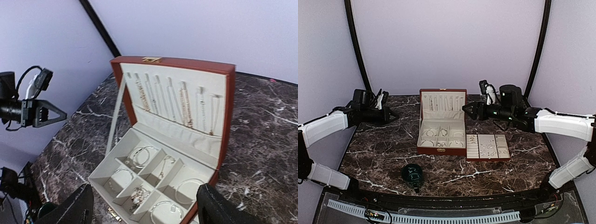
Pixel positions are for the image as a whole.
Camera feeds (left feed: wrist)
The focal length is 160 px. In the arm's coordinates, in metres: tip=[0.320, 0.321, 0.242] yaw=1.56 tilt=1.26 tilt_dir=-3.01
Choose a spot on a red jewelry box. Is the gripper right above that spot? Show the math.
Red jewelry box: pixel (173, 62)
Spot straight below the gripper: (189, 218)
Gap right in the image: about 0.036 m, ignoring height (the point only appears left of the landing spot because of the viewpoint)
Gap up in the image: about 0.163 m
Image right, in the arm's axes = (cos(yaw), sin(yaw)) = (cos(1.56), sin(1.56)) = (0.011, 1.000)
Image up, in the arm's axes = (-sin(yaw), cos(yaw)) = (-1.000, 0.011)
Move = gap right * image right + gap up * image up = 0.036 * (0.011, 1.000) + 0.163 * (-1.000, 0.011) = (-0.163, 0.038) m
Goal = tip + move = (0.320, 0.321) + (-0.163, 0.038) = (0.157, 0.359) m
Distance to move = sqrt((-0.163)^2 + 0.038^2) = 0.167 m
Lined up (within 0.02 m)? 0.167 >= 0.02, so no
